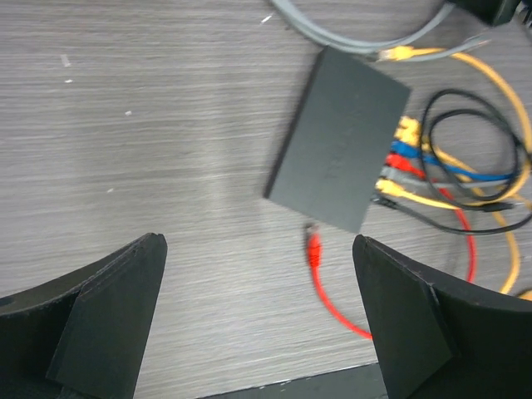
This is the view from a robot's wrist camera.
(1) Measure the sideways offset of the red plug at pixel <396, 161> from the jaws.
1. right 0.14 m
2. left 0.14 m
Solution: 1
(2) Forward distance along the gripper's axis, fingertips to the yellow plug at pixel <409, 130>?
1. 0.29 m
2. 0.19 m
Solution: 2
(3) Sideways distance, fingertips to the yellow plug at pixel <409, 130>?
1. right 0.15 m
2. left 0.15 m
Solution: 1
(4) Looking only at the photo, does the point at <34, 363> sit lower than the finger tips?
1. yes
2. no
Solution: 1
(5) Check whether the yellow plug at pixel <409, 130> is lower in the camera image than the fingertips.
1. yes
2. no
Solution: 2
